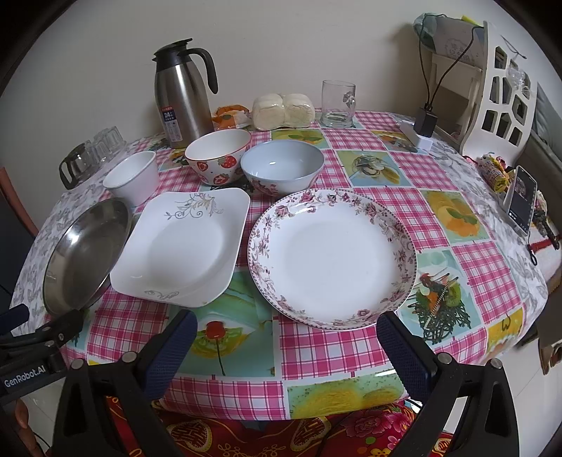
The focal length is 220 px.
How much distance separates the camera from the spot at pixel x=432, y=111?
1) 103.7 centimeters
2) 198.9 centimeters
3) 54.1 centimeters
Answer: 3
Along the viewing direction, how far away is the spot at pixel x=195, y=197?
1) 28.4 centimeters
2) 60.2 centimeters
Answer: 1
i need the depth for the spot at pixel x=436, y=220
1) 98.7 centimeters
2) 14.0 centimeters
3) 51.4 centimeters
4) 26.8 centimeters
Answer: 4
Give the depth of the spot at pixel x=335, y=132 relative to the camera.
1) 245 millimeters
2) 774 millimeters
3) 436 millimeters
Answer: 3
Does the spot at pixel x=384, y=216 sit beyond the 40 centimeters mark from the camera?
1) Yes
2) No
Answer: 2
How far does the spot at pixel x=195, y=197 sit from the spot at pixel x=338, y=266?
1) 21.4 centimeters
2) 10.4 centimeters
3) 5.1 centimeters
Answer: 1
